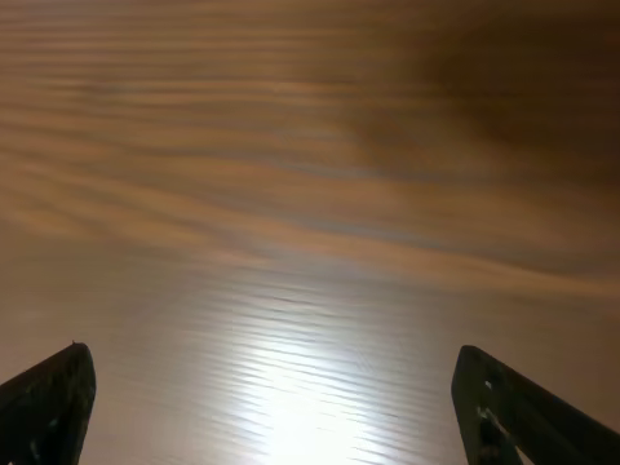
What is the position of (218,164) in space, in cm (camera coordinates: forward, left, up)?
(21.0, 4.7, 3.4)

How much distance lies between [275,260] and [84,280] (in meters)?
0.122

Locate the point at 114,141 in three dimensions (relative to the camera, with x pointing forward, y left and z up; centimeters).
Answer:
(22.5, 11.0, 5.1)

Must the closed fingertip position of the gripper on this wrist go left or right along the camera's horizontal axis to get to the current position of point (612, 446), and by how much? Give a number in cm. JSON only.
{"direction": "right", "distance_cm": 5.0}

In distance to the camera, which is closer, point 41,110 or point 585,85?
point 585,85

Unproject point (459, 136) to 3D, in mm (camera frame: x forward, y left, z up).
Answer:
(181, -62, 40)

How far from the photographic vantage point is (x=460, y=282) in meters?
0.186

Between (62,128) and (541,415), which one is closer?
(541,415)

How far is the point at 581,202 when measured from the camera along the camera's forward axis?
0.173m

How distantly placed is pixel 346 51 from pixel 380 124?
3.7 centimetres

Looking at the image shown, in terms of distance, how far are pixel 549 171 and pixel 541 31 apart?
54 mm

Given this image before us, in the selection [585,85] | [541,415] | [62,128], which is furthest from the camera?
[62,128]

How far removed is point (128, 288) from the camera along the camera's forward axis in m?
0.230

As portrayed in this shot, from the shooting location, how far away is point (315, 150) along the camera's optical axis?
197 mm

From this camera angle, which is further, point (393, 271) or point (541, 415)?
point (393, 271)

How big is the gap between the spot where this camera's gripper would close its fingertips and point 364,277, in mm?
108

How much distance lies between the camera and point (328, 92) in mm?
193

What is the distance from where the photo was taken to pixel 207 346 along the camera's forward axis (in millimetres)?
220

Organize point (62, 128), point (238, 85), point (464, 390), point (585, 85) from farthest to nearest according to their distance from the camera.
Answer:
point (62, 128) → point (238, 85) → point (585, 85) → point (464, 390)

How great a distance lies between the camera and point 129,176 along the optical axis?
0.224 meters

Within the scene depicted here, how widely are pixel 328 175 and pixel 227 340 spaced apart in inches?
3.94

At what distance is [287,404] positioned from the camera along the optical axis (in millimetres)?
211

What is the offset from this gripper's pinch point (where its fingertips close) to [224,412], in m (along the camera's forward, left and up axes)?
(0.126, 0.037, -0.062)

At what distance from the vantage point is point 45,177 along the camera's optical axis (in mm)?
239

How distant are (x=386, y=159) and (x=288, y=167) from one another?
4.6cm

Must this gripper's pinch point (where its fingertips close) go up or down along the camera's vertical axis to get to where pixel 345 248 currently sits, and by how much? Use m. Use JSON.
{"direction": "up", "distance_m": 0.027}

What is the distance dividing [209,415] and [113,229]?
11.7 cm
